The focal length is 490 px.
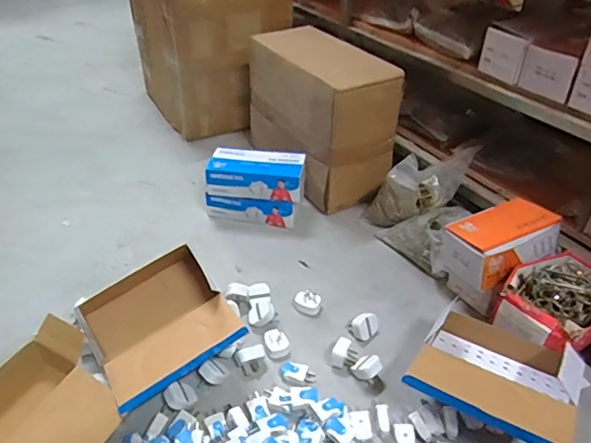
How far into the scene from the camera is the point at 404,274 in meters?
1.04

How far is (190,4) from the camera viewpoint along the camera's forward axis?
3.914 feet

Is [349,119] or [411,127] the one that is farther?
[411,127]

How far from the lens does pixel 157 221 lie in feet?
3.78

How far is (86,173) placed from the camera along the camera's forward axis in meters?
1.37

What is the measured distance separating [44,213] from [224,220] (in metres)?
0.46

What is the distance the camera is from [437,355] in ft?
2.44

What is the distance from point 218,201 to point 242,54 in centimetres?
43.8

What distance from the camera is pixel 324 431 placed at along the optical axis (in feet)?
2.39

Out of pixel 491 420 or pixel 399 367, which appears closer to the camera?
pixel 491 420

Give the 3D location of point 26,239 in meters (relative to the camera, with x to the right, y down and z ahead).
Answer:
(-0.632, 0.042, 1.118)

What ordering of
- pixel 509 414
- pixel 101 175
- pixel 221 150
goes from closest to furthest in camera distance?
pixel 509 414
pixel 221 150
pixel 101 175

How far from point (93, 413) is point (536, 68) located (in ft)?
3.00

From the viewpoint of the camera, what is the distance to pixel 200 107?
139.2cm

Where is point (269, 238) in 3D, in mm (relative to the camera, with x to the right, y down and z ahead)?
(-61, 39, 1133)

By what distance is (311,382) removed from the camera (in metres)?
0.81

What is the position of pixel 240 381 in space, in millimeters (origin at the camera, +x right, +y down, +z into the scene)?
(-95, 271, 825)

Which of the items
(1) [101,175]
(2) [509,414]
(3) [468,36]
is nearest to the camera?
(2) [509,414]

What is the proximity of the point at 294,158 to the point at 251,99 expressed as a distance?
31.5cm

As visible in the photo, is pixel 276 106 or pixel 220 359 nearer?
pixel 220 359

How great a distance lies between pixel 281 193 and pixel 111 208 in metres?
0.45

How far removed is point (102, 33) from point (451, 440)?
2220 millimetres

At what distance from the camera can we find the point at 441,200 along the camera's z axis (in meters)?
1.10
